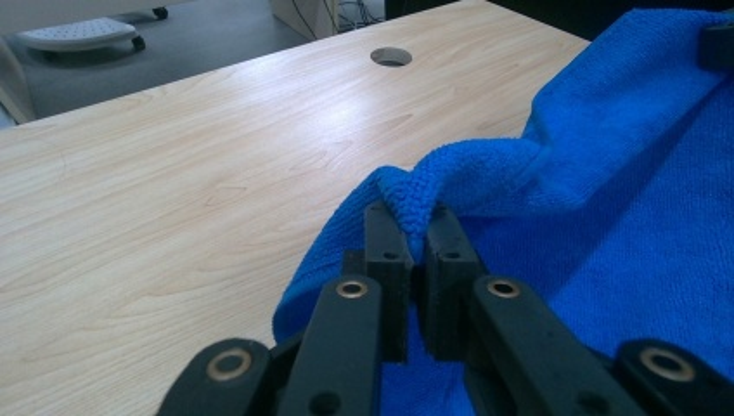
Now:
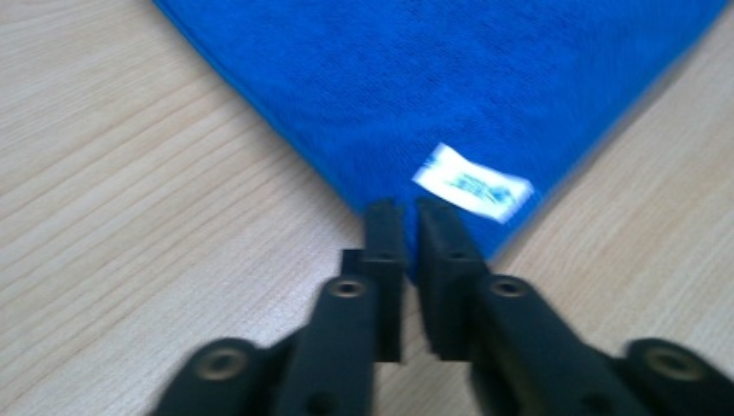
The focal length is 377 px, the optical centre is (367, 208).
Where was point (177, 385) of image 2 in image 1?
on the gripper
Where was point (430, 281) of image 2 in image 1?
on the gripper
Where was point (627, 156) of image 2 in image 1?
out of view
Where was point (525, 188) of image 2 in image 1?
out of view
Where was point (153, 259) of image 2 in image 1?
out of view
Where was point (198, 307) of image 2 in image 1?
out of view
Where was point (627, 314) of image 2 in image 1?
out of view
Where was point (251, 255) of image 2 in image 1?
out of view
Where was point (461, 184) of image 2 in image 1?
out of view
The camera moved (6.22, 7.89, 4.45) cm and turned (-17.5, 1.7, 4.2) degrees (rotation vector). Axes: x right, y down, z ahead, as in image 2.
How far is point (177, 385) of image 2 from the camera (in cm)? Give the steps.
Same point in image 1: it moves with the camera, so can't triangulate
Depth ≈ 5.3 cm
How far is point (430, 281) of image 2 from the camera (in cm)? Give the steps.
Same point in image 1: it moves with the camera, so can't triangulate
Depth ≈ 8.3 cm
